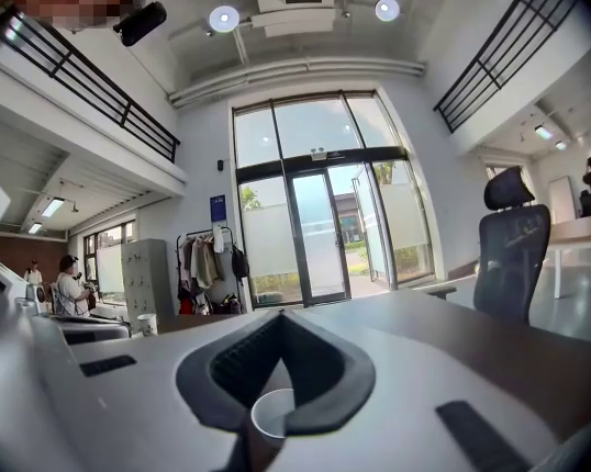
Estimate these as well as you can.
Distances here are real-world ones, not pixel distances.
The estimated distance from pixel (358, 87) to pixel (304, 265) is 13.7 ft.
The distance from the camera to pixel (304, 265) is 9.2 ft.
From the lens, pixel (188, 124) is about 9.3 ft away.
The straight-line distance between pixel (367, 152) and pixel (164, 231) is 14.0 ft.
